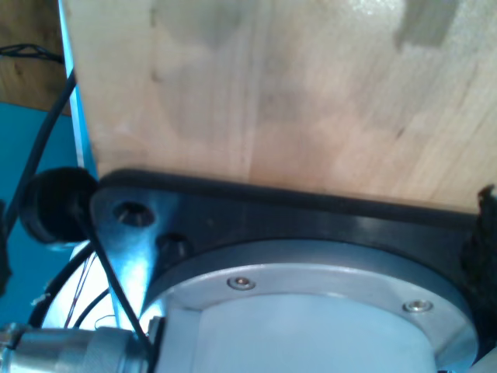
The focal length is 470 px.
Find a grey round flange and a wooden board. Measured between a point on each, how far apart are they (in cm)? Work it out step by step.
Grey round flange: pixel (373, 277), depth ≈ 13.4 cm
Wooden board: pixel (365, 99), depth ≈ 11.0 cm
Difference in the image plane ≈ 4.7 cm
Depth difference = 13.4 − 11.0 = 2.4 cm
Straight-line distance = √(difference in the image plane² + depth difference²) = √(4.7² + 2.4²) = 5.3 cm
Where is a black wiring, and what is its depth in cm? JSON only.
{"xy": [21, 50], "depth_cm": 105.1}
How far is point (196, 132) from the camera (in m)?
0.121
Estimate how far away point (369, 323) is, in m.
0.137
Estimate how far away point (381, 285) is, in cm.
13.7
